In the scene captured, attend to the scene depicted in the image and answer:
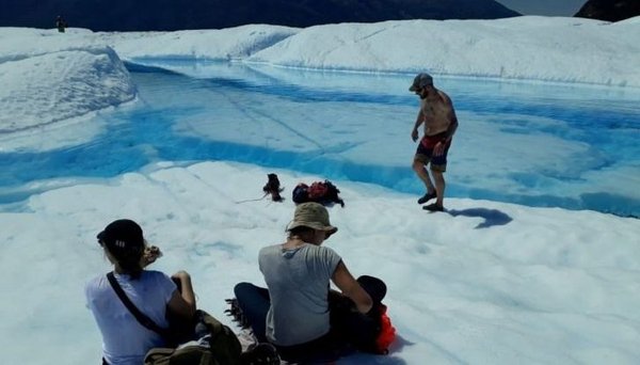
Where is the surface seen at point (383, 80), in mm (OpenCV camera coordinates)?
(3545, -5690, 28859)

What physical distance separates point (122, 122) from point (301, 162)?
6.91 meters

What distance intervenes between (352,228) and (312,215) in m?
3.76

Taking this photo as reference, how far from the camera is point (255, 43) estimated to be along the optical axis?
46.8 metres

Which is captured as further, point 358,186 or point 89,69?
point 89,69

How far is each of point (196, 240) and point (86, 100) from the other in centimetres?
1135

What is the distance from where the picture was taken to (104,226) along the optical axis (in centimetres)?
682

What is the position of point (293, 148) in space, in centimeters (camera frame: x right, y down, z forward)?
(-57, -74, 1136)

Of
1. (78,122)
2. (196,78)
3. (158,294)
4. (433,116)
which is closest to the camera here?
(158,294)

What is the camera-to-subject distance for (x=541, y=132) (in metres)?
13.5

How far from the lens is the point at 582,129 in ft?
47.2

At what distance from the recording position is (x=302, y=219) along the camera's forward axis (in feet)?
10.1

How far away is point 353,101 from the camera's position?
764 inches

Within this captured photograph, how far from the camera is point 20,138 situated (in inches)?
475

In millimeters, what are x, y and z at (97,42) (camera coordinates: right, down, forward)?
(-9806, -6184, 22781)

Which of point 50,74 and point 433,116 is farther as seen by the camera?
point 50,74

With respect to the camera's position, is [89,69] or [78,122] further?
[89,69]

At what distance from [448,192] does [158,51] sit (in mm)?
45422

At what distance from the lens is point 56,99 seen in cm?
1453

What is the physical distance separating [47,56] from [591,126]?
17.4 metres

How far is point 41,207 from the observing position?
25.0ft

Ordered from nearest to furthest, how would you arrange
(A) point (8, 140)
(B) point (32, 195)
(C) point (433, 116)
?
1. (C) point (433, 116)
2. (B) point (32, 195)
3. (A) point (8, 140)

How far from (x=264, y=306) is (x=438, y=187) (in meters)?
3.93
